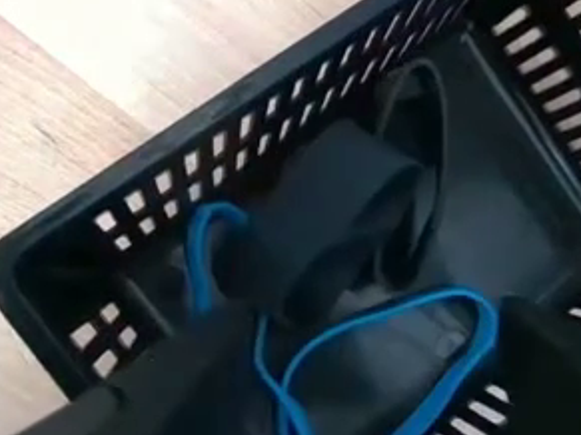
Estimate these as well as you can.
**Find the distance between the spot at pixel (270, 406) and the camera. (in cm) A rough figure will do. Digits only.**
17

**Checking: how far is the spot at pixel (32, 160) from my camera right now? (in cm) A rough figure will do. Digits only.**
17

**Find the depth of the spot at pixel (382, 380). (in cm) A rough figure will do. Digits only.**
18

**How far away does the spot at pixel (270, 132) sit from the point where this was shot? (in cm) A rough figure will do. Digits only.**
15

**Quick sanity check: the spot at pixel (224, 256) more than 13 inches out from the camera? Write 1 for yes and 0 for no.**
0

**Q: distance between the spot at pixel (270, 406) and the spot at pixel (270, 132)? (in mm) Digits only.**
71

